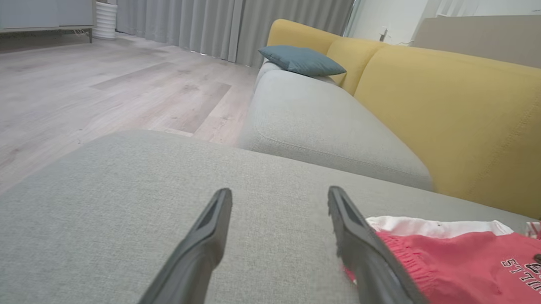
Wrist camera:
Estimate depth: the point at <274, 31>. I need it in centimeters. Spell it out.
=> two hundred seventy-eight centimetres
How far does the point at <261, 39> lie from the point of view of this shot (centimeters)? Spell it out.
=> three hundred fifty-eight centimetres
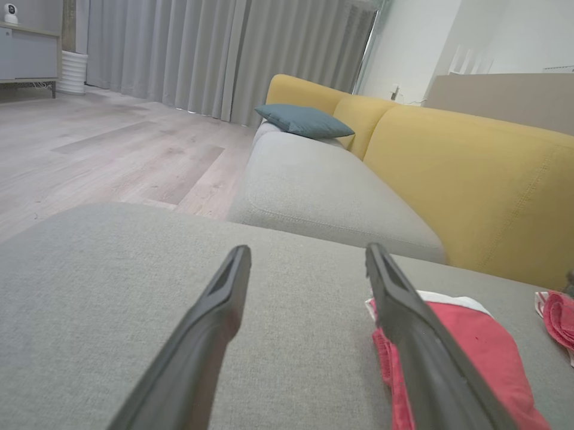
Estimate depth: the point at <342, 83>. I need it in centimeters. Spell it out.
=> three hundred sixty-one centimetres
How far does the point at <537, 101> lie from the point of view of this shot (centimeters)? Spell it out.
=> ninety-seven centimetres
